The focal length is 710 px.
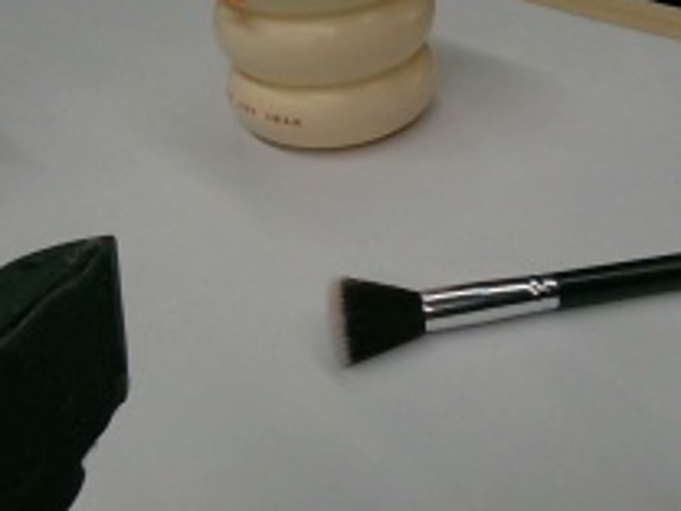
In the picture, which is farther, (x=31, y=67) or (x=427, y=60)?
(x=31, y=67)

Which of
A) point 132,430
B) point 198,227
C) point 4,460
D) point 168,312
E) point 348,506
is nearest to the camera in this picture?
point 4,460

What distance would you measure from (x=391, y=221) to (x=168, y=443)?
119mm

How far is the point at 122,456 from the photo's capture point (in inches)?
8.43

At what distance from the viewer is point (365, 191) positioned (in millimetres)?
301

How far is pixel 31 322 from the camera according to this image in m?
0.06

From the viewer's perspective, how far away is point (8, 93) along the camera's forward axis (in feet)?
1.36

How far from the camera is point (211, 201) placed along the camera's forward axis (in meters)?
0.31

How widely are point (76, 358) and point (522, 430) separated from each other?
158 millimetres

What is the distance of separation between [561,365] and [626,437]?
3.0 cm

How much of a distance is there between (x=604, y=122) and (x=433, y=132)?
0.263 ft

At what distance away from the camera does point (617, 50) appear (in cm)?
37.7

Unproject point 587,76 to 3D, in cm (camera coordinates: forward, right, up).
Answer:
(35.7, 12.9, 9.3)

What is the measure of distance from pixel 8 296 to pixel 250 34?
9.79 inches

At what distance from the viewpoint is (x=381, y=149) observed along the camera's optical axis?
1.068 feet

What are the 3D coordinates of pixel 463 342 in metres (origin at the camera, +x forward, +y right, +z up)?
(0.232, 0.040, -0.028)

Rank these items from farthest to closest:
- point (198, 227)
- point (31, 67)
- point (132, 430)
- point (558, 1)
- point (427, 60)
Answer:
point (558, 1), point (31, 67), point (427, 60), point (198, 227), point (132, 430)

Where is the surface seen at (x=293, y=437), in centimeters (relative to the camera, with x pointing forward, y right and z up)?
(21.3, -1.3, -5.2)

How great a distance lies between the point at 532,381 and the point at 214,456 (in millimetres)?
96

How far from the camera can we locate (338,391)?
0.22 metres

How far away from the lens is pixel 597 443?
0.20 m

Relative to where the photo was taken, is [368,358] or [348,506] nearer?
[348,506]

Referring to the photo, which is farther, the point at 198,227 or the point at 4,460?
the point at 198,227
